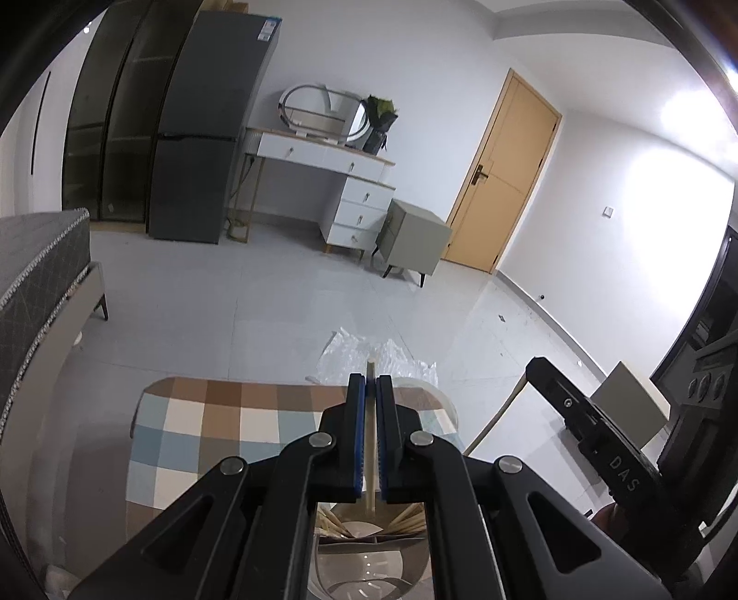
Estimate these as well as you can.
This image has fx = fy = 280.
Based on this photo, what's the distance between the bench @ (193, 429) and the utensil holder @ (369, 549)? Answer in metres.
0.306
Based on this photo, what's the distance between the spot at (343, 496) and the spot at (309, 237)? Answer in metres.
2.110
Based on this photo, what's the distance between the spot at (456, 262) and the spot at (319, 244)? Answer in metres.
1.537
